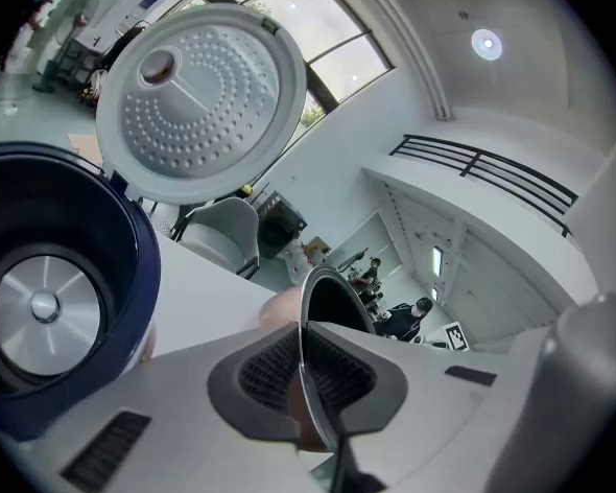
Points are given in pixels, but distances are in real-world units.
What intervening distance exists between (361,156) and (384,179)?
778 mm

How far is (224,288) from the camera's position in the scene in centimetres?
45.4

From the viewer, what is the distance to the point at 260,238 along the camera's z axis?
252.7 centimetres

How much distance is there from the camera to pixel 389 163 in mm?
2782

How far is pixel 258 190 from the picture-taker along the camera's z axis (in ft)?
9.195

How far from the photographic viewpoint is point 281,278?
282.4cm

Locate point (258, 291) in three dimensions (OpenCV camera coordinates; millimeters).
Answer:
(-189, 174, 578)

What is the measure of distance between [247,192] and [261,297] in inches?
97.18

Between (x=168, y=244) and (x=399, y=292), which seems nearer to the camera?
(x=168, y=244)

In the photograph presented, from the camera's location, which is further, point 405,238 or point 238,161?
point 405,238

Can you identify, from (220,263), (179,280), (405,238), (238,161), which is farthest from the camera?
(405,238)

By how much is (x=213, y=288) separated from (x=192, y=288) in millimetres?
67

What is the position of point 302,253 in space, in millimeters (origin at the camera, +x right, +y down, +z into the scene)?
(-119, 141, 3271)

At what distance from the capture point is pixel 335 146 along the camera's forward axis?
2900 millimetres

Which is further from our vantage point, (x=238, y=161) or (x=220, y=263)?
(x=220, y=263)

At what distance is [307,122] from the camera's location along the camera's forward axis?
2708mm

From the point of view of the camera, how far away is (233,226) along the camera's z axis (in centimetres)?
108.3

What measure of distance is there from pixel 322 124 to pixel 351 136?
2.215 ft

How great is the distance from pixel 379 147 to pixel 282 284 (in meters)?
3.624

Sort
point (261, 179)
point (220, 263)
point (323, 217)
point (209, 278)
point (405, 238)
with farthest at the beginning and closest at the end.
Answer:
point (405, 238), point (323, 217), point (261, 179), point (220, 263), point (209, 278)

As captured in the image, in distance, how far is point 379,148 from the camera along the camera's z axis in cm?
314.1

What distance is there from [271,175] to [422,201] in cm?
298.3

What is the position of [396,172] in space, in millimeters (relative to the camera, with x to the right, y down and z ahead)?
(1620, -1343, 2552)
